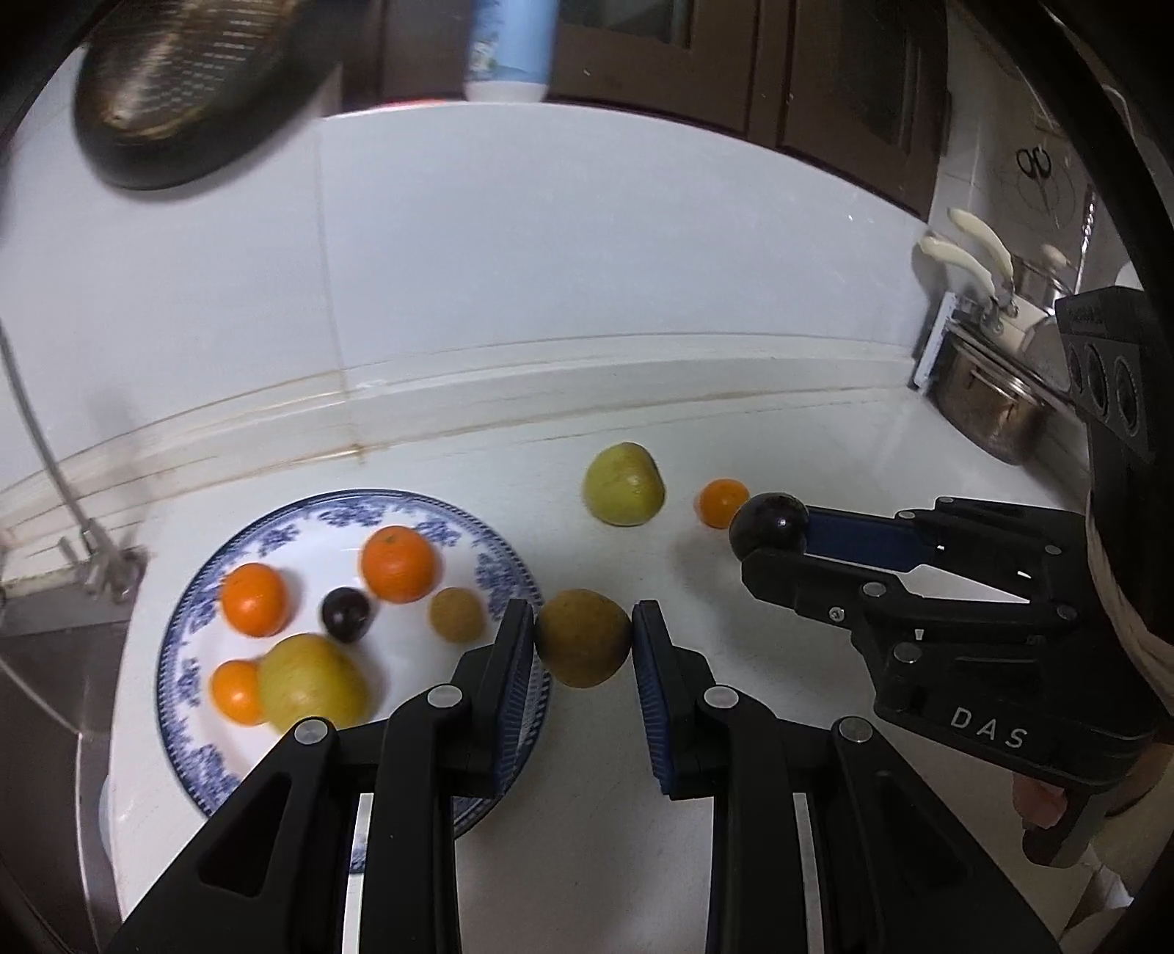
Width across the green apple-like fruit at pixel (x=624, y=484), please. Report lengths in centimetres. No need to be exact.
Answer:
Approx. 5 centimetres.
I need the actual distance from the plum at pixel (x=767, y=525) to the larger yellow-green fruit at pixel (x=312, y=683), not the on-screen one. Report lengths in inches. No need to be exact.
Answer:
Approx. 7 inches.
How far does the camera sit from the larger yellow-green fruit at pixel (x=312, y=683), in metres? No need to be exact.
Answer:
Approx. 0.14 metres.
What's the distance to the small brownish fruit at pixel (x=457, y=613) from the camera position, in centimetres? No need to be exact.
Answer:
Approx. 20 centimetres.
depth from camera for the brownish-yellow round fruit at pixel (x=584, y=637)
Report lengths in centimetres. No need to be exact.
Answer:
Approx. 11 centimetres.
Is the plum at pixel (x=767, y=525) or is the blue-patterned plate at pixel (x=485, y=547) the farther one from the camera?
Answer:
The blue-patterned plate.
